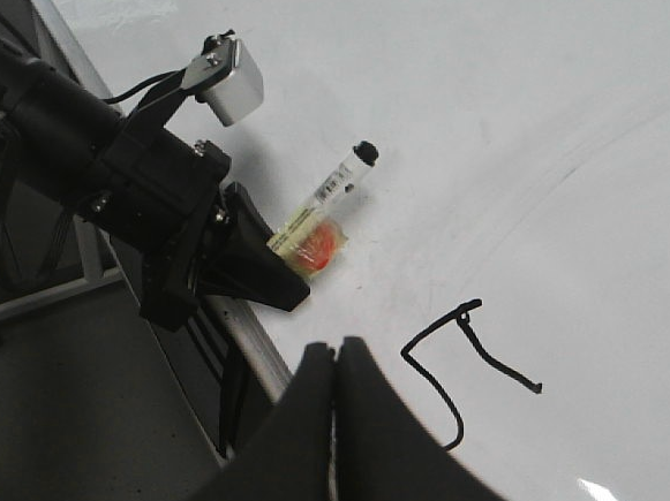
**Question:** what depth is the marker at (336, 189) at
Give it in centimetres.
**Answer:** Approx. 34.0 centimetres

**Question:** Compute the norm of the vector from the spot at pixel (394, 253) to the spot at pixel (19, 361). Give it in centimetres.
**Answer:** Approx. 128.2 centimetres

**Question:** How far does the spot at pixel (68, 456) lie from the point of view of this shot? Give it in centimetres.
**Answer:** Approx. 121.8 centimetres

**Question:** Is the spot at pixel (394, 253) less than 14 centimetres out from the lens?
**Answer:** No

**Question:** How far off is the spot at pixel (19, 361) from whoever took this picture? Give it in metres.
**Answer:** Approx. 1.335 metres

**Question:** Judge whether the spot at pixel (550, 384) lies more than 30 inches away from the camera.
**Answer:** No

